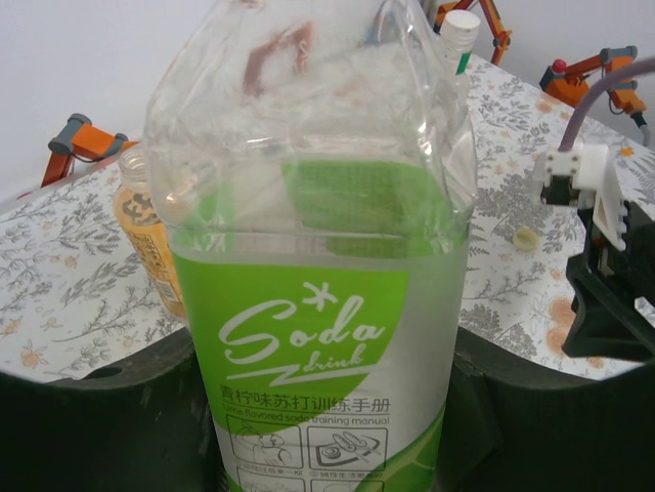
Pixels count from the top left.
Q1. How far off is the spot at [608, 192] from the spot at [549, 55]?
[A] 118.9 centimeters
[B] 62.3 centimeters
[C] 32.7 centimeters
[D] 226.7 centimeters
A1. [B]

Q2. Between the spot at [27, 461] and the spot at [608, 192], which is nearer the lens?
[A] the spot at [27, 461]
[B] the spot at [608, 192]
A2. [A]

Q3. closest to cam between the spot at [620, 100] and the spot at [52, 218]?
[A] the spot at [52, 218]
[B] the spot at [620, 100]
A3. [A]

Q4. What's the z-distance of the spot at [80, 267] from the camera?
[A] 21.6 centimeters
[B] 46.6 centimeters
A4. [B]

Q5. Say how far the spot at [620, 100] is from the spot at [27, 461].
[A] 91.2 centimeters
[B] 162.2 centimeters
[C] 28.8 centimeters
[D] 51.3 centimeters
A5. [A]

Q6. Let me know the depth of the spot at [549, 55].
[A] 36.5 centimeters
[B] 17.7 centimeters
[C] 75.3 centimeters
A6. [C]

